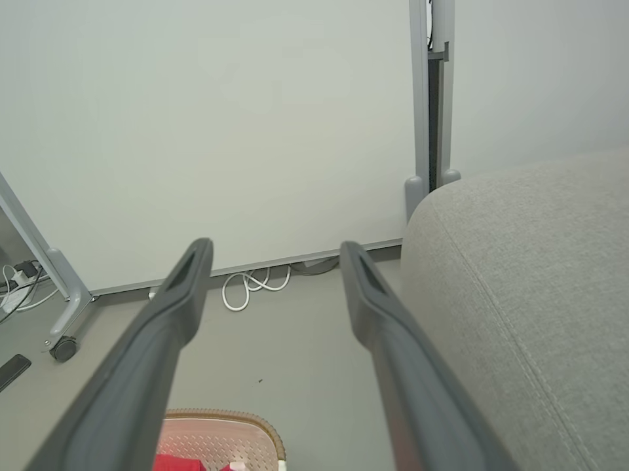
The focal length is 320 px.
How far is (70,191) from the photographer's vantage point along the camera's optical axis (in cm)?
70.4

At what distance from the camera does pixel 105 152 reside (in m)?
0.659

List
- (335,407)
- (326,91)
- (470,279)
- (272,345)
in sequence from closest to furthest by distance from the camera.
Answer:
(470,279) → (335,407) → (326,91) → (272,345)

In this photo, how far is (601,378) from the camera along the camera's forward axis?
207mm

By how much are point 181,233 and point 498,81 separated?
30.10 inches

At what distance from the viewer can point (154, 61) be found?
57.6 cm

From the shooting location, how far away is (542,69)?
629 mm

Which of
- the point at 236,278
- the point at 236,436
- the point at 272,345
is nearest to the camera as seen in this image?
the point at 236,436

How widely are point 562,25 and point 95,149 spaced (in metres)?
0.947

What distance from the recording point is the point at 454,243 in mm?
371

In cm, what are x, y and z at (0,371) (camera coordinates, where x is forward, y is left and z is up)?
(74.3, 83.6, -36.6)

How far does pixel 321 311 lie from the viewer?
772 mm

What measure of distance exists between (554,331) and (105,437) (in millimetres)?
284

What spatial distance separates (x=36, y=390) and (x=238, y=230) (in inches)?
24.55

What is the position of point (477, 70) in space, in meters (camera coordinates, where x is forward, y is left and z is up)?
(0.627, -0.308, 0.312)

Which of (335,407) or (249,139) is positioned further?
(249,139)

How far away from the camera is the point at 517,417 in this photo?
22.8 centimetres

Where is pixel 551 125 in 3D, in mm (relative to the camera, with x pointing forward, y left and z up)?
(692, -486, 226)

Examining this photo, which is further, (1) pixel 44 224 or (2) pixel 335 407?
(1) pixel 44 224

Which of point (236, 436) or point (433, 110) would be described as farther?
point (433, 110)

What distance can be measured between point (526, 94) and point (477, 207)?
42.0cm

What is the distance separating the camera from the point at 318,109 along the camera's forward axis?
647 mm

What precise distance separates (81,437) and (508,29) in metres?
0.778
